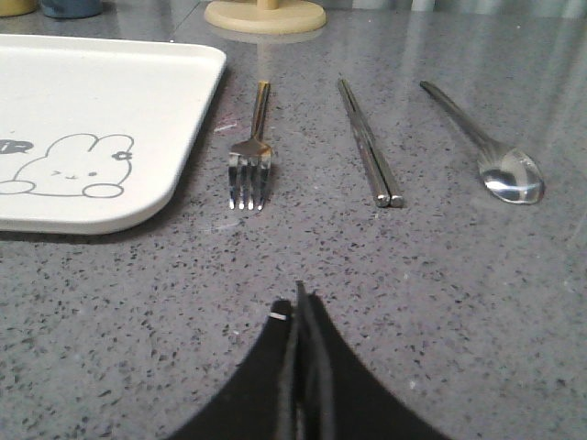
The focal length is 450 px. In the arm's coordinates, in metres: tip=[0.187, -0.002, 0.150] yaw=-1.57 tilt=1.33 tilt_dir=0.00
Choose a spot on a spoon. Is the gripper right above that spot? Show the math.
Spoon: pixel (495, 156)
Where the gripper would land: (302, 427)
Error right in the image ≈ 0.122 m
Error up in the image ≈ 0.172 m
Image right, in the arm's axes = (cos(yaw), sin(yaw)) = (cos(-1.57), sin(-1.57)) = (0.001, -1.000)
Image up, in the arm's axes = (-sin(yaw), cos(yaw)) = (1.000, 0.001)
Move = error right * image right + error up * image up = 0.122 * (0.001, -1.000) + 0.172 * (1.000, 0.001) = (0.172, -0.122) m
Goal = tip + move = (0.187, -0.002) + (0.172, -0.122) = (0.359, -0.124) m
Length of the move = sqrt(0.172^2 + (-0.122)^2) = 0.211 m
Lined up (within 0.02 m)? 0.211 >= 0.02, so no
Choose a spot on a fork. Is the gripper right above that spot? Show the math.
Fork: pixel (249, 156)
Where the gripper would land: (302, 427)
Error right in the image ≈ -0.026 m
Error up in the image ≈ 0.135 m
Image right, in the arm's axes = (cos(yaw), sin(yaw)) = (cos(-1.57), sin(-1.57)) = (0.001, -1.000)
Image up, in the arm's axes = (-sin(yaw), cos(yaw)) = (1.000, 0.001)
Move = error right * image right + error up * image up = -0.026 * (0.001, -1.000) + 0.135 * (1.000, 0.001) = (0.135, 0.026) m
Goal = tip + move = (0.187, -0.002) + (0.135, 0.026) = (0.322, 0.024) m
Length of the move = sqrt(0.135^2 + 0.026^2) = 0.137 m
Lined up (within 0.02 m)? 0.137 >= 0.02, so no
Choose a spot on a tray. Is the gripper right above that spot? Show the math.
Tray: pixel (93, 128)
Where the gripper would land: (302, 427)
Error right in the image ≈ -0.133 m
Error up in the image ≈ 0.195 m
Image right, in the arm's axes = (cos(yaw), sin(yaw)) = (cos(-1.57), sin(-1.57)) = (0.001, -1.000)
Image up, in the arm's axes = (-sin(yaw), cos(yaw)) = (1.000, 0.001)
Move = error right * image right + error up * image up = -0.133 * (0.001, -1.000) + 0.195 * (1.000, 0.001) = (0.195, 0.133) m
Goal = tip + move = (0.187, -0.002) + (0.195, 0.133) = (0.382, 0.131) m
Length of the move = sqrt(0.195^2 + 0.133^2) = 0.236 m
Lined up (within 0.02 m)? 0.236 >= 0.02, so no
